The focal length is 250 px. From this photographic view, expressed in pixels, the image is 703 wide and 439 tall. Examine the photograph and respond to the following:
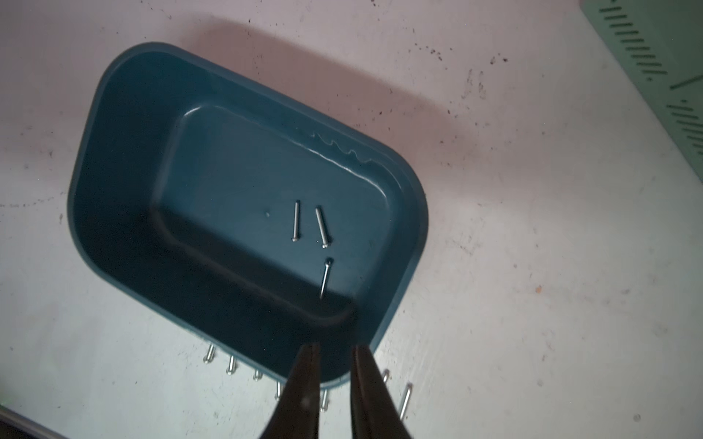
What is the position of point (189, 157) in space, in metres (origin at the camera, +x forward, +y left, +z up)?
(0.235, 0.146, 0.055)

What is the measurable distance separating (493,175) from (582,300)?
12.3 centimetres

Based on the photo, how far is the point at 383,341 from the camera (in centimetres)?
22.8

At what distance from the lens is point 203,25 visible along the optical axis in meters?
0.226

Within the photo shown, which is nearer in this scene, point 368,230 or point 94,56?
point 368,230

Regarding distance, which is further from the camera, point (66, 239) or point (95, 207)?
point (66, 239)

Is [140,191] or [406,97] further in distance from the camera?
[140,191]

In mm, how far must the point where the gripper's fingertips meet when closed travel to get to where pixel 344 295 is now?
131

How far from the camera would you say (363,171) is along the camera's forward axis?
0.703 ft

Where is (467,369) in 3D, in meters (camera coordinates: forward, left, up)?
(0.221, -0.112, -0.126)

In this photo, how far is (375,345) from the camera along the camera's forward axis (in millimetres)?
159

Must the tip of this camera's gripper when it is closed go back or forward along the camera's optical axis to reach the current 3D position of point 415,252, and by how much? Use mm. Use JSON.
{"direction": "forward", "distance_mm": 55}

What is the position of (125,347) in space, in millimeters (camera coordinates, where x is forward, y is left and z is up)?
(263, 233, -128)

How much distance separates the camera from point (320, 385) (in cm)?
7.2

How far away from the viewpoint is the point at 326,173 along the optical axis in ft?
0.723

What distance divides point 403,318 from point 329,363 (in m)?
0.078

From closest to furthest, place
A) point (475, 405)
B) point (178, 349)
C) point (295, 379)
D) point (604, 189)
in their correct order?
1. point (295, 379)
2. point (604, 189)
3. point (475, 405)
4. point (178, 349)

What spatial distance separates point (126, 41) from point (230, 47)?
0.106 meters

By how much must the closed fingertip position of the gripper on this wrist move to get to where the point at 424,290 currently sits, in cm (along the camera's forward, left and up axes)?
(12.4, -7.2, -0.8)

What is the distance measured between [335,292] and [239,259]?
9.6cm

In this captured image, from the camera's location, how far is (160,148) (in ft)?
0.766

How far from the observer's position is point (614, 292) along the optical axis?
203 millimetres

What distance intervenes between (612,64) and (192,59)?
0.308m

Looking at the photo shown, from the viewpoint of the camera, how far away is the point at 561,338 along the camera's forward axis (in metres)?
0.209

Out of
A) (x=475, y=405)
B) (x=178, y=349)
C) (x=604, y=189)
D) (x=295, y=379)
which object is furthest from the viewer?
(x=178, y=349)

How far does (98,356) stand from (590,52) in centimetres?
53.4

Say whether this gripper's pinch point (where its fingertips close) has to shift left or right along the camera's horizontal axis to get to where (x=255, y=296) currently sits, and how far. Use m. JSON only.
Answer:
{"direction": "left", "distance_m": 0.083}
